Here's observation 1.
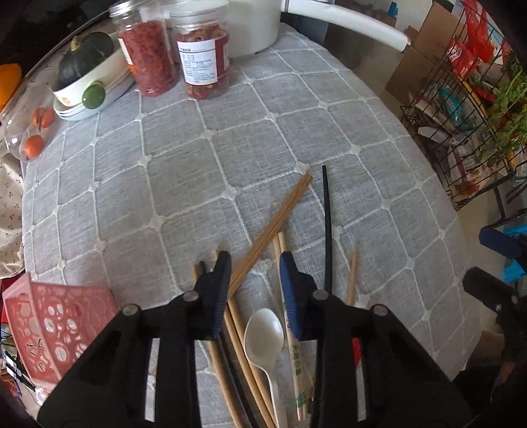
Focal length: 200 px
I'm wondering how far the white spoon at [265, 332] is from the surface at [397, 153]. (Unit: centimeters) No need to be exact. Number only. 26
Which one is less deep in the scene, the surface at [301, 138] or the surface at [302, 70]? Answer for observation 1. surface at [301, 138]
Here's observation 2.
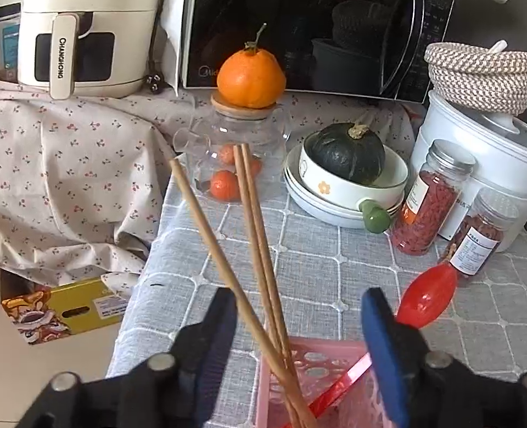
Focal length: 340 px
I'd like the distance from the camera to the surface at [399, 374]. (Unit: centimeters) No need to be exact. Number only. 7
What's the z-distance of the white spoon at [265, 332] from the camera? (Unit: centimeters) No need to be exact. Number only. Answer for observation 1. 14
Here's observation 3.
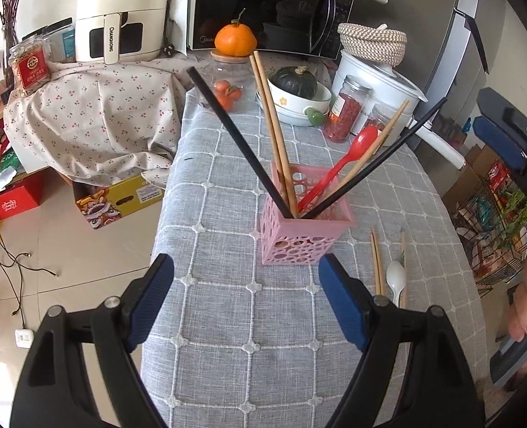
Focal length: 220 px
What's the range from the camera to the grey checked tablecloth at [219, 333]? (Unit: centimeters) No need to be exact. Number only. 20
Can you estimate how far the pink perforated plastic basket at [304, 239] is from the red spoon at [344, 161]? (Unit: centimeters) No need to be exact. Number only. 9
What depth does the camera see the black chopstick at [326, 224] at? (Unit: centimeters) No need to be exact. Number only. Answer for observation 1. 18
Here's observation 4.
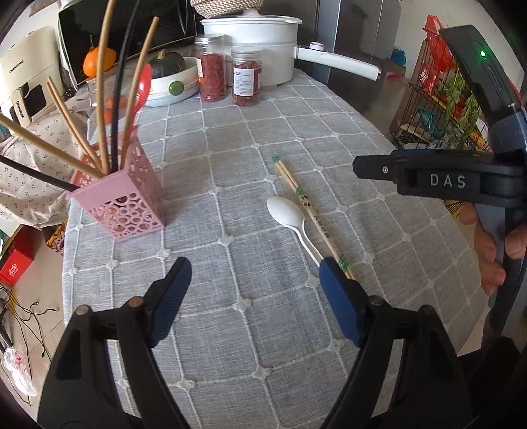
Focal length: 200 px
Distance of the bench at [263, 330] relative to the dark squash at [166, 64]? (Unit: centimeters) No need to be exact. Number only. 49
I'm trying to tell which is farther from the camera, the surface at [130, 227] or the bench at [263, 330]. surface at [130, 227]
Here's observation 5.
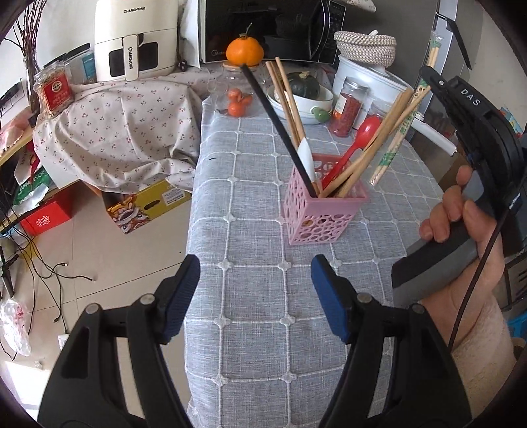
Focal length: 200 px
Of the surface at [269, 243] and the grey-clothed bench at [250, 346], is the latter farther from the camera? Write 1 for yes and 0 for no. 0
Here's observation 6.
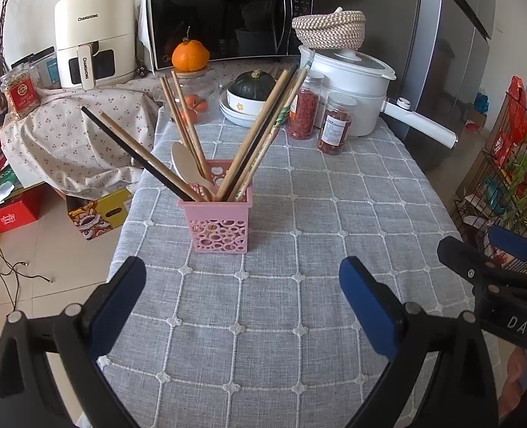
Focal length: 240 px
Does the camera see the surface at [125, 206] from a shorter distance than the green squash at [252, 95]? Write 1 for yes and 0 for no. 0
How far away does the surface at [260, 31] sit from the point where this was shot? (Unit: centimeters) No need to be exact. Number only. 50
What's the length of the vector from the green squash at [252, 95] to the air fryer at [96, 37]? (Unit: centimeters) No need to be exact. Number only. 43
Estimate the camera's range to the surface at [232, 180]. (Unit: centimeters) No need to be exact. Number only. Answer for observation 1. 19
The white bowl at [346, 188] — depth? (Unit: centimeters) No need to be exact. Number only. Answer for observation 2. 39
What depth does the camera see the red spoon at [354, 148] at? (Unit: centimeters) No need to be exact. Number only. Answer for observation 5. 22
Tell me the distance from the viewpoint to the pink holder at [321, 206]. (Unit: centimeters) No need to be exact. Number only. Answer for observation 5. 20
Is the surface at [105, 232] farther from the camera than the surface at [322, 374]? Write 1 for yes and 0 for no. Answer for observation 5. 1
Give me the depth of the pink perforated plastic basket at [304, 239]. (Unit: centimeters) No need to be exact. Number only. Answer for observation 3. 22
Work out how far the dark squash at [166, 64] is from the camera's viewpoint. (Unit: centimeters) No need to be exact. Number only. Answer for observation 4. 32
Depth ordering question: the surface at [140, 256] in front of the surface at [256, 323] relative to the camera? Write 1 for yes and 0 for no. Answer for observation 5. 0
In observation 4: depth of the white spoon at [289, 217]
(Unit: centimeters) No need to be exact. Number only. 21
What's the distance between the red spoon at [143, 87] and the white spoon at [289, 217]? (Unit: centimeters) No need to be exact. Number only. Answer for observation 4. 20
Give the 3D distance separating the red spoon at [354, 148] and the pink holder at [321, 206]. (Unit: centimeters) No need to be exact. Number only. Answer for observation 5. 9
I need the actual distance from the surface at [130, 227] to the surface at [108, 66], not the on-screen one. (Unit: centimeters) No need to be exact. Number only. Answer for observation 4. 37
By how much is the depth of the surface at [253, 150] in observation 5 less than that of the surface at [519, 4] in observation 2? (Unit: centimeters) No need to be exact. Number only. 8
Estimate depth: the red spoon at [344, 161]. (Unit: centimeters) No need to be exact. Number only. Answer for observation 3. 22
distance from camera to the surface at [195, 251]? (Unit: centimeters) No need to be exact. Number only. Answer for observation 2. 37
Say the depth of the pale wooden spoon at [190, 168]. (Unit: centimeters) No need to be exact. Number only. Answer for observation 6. 24
